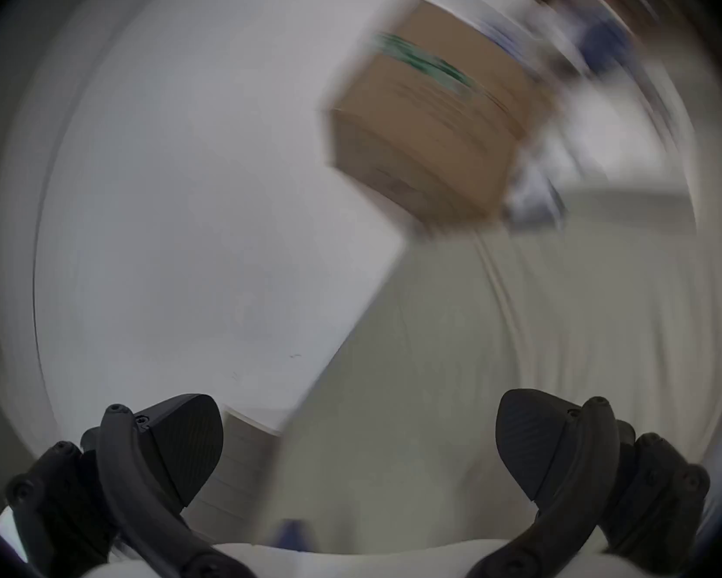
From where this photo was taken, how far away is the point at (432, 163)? Around 51.3 cm
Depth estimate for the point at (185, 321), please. Around 115.9 cm
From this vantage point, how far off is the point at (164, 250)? Around 104.9 cm
